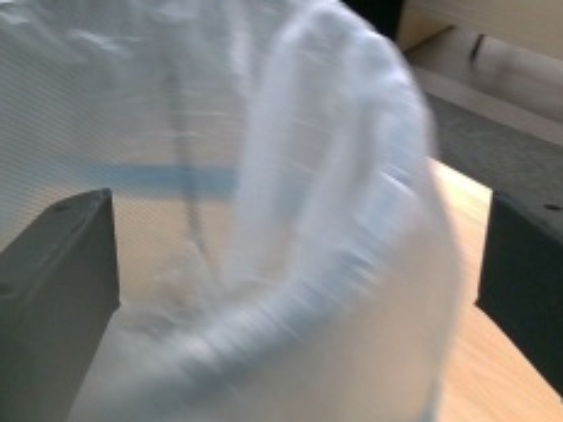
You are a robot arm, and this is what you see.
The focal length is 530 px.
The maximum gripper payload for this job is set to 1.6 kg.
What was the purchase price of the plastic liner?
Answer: The photo cannot tell.
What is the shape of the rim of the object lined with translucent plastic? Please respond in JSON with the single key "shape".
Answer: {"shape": "curved"}
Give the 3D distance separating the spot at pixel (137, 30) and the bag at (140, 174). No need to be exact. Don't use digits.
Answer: Eight centimetres
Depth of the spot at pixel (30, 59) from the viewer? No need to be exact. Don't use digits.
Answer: Twenty-five centimetres
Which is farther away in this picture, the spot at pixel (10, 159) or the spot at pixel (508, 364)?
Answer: The spot at pixel (508, 364)
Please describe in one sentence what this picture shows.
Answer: A bin-like container lined with a translucent plastic bag stands on a light wooden surface, with dark gripper fingers visible at the left and right edges.
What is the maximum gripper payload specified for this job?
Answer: 1.6 kg
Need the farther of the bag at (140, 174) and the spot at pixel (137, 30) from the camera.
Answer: The bag at (140, 174)
